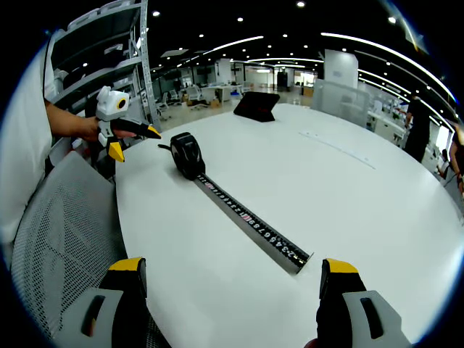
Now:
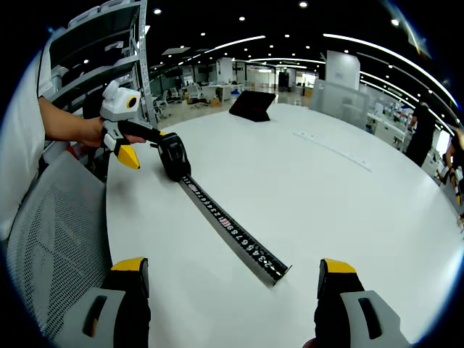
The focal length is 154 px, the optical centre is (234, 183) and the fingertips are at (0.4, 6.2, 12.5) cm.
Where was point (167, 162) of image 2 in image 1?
[181, 161]
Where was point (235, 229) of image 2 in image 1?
[256, 223]
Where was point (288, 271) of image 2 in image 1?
[310, 258]
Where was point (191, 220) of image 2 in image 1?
[211, 216]
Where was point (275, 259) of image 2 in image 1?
[297, 249]
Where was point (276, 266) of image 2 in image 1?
[299, 255]
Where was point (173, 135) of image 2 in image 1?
[187, 135]
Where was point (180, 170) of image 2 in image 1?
[196, 169]
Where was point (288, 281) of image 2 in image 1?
[310, 269]
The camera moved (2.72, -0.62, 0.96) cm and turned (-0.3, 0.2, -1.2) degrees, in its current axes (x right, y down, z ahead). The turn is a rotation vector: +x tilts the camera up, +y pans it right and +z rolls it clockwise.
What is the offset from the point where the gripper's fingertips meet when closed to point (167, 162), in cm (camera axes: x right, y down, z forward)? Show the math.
Match in image 1: (181, 161)
Lens distortion: too large to triangulate
Estimated depth ≈ 28.2 cm
Right of the camera ≈ -13.3 cm
Down from the camera ≈ -4.3 cm
Offset = (right, down, depth) - fingertips = (-13.3, -4.3, 28.2) - (0.4, 6.2, 12.5) = (-13.7, -10.5, 15.7) cm
If I closed now, would that point be between the fingertips? no
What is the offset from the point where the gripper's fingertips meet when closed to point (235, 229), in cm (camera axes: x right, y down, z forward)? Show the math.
Match in image 1: (256, 223)
Lens distortion: small
Corrected for the turn = (256, 223) rotated by (0.3, -0.2, 1.2) degrees = (255, 223)
Parallax in x = 255 - 235 = 20 px
Pixels from centre = 255 - 234 = 21 px
Depth = (focal length × move right - pixels from centre × move ahead) / parallax = (154 × 2.72 - 21 × 0.96) / 20 = (418.88 - 20.16) / 20 = 398.72 / 20 = 19.9 cm
Right of the camera ≈ 0.1 cm
Down from the camera ≈ 6.1 cm
Offset = (right, down, depth) - fingertips = (0.1, 6.1, 19.9) - (0.4, 6.2, 12.5) = (-0.3, -0.1, 7.4) cm
If I closed now, would that point be between the fingertips? no
